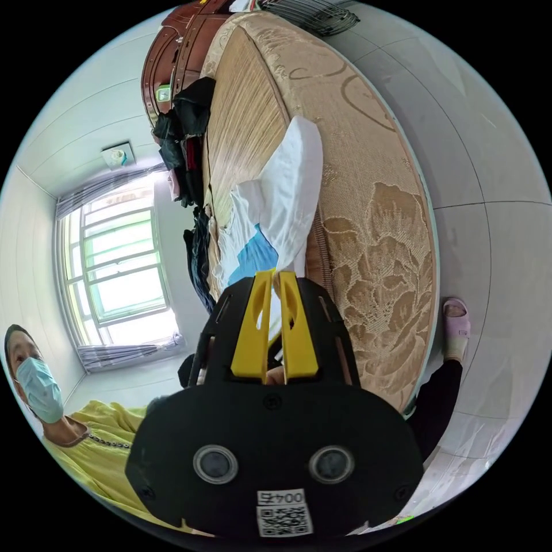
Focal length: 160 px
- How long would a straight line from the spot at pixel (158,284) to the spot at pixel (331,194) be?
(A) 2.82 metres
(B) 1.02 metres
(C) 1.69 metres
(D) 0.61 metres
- (A) 2.82 metres
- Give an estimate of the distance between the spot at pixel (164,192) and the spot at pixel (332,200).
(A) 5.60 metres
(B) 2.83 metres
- (B) 2.83 metres
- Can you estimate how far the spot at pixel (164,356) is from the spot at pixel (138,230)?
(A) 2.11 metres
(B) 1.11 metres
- (A) 2.11 metres
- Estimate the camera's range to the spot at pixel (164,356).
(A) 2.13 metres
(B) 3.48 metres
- (A) 2.13 metres
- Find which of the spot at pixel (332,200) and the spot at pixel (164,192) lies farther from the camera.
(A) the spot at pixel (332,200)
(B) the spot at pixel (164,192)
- (B) the spot at pixel (164,192)
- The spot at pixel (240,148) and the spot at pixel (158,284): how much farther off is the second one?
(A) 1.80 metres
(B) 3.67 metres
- (A) 1.80 metres
